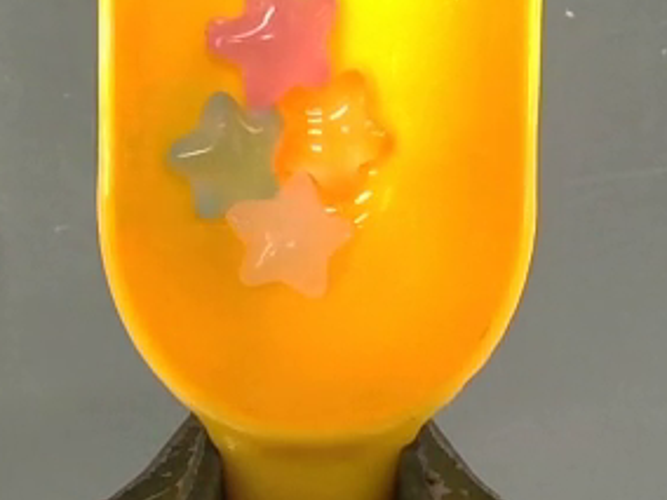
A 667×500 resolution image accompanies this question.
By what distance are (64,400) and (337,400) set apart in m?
0.270

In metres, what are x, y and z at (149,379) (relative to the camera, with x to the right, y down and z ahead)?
(-0.074, 0.052, 0.367)

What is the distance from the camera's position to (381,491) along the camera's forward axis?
0.114 meters

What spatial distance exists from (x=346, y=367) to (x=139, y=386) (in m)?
0.269

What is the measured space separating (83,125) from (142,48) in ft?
0.689

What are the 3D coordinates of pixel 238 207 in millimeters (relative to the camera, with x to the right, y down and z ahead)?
(-12, -5, 115)

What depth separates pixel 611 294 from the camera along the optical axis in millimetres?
440

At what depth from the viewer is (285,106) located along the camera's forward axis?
11.3 cm

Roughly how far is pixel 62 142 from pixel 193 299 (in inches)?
8.59

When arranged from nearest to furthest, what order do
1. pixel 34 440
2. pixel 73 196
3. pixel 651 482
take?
pixel 73 196, pixel 34 440, pixel 651 482

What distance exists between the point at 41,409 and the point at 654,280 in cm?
28.8

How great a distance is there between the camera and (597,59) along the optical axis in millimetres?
380

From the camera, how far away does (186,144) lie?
0.115 m

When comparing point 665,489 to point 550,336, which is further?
point 665,489

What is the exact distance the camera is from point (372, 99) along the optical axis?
0.370 feet

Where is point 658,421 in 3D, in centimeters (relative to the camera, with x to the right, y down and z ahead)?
(17.6, 9.3, 49.2)

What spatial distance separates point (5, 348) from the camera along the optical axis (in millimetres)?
340

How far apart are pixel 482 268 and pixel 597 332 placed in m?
0.347

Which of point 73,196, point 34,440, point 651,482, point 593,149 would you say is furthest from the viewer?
point 651,482

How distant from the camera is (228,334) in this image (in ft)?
0.376

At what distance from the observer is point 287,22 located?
4.40 inches

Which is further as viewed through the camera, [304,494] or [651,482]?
[651,482]

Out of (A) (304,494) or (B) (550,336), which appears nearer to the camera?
(A) (304,494)
